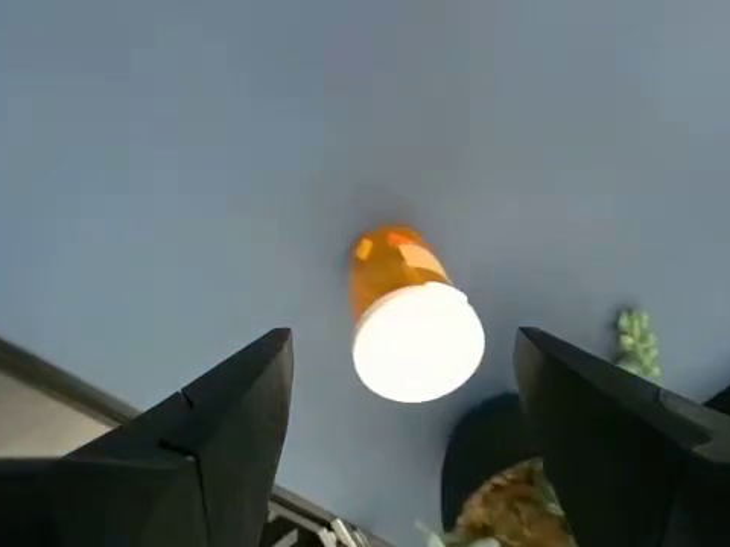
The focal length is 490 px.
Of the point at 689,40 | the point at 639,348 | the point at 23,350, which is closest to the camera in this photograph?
the point at 689,40

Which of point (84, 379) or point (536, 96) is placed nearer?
point (536, 96)

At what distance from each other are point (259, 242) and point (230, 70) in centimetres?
7.0

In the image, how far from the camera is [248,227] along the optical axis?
0.211 m

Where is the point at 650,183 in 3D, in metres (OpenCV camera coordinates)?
(0.127, -0.040, 0.218)

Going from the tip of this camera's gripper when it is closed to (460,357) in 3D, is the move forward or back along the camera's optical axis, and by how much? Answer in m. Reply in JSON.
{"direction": "forward", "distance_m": 0.065}

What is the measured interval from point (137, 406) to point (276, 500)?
10.2cm

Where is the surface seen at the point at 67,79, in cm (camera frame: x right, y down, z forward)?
(-10.7, -7.0, 17.7)

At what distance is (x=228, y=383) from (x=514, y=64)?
0.552 feet

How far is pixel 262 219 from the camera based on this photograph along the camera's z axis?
0.689ft

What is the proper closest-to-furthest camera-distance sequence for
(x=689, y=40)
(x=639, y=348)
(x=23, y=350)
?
(x=689, y=40) → (x=23, y=350) → (x=639, y=348)

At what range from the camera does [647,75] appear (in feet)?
0.644

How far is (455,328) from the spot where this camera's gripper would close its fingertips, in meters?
0.062

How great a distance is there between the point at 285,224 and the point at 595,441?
15.9 centimetres

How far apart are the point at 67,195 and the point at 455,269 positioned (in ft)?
0.544

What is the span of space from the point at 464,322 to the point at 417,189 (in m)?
0.068

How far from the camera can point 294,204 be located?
208mm

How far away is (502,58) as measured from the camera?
18.8 centimetres

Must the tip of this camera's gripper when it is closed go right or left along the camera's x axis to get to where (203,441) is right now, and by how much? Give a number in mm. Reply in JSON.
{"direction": "left", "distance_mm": 31}

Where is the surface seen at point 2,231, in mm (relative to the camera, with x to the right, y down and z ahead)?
(-147, -17, 201)

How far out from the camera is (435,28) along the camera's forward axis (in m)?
0.181

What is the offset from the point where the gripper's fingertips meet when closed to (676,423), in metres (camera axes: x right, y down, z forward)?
(0.030, 0.002, -0.043)

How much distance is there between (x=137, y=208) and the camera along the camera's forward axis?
203 mm

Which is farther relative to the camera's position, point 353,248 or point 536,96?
point 353,248

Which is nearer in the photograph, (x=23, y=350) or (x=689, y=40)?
(x=689, y=40)

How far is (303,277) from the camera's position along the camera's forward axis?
0.739ft

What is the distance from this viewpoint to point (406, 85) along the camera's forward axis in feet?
0.623
